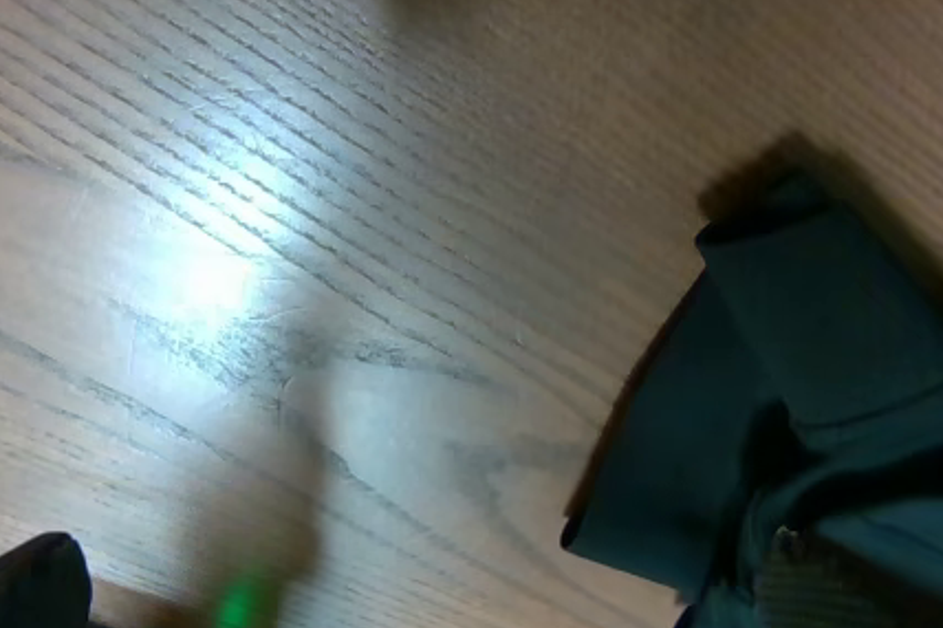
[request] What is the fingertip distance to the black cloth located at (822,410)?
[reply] 16 cm
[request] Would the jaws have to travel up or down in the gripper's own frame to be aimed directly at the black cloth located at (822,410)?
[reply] down
